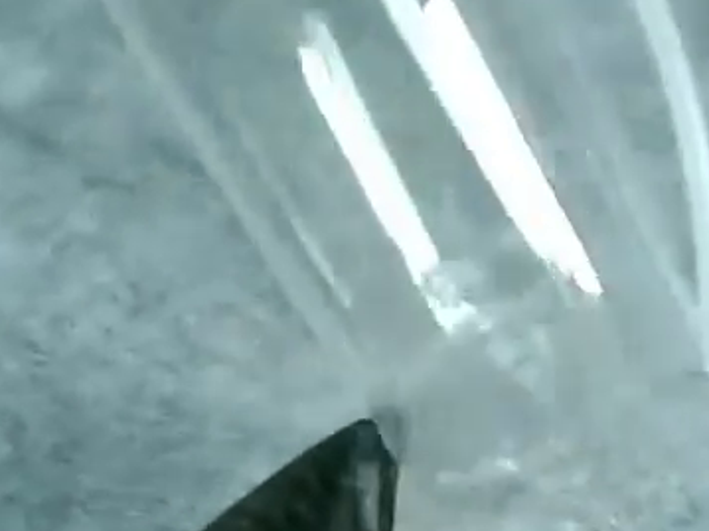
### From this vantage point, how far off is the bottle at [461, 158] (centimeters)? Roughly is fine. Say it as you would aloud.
twelve centimetres

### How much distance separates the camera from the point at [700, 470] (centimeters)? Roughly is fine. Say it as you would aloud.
fourteen centimetres

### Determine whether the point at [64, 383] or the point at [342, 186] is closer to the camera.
the point at [342, 186]

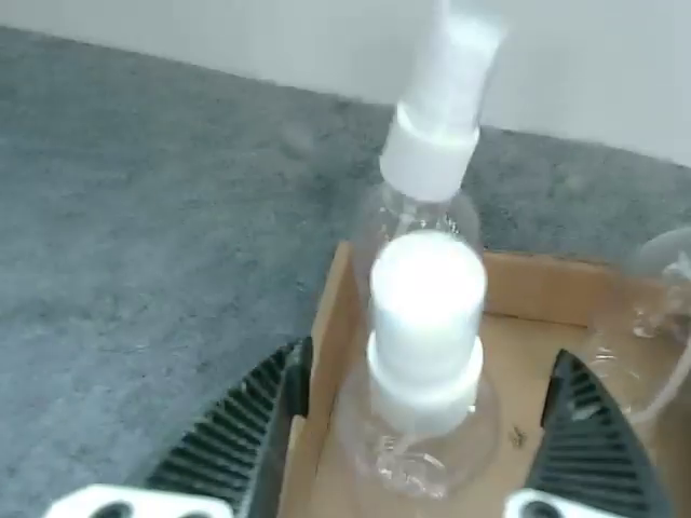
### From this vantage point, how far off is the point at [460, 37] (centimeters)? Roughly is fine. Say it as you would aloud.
eleven centimetres

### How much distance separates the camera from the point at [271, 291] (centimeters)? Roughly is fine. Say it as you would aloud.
twenty-five centimetres

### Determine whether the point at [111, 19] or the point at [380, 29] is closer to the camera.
the point at [380, 29]

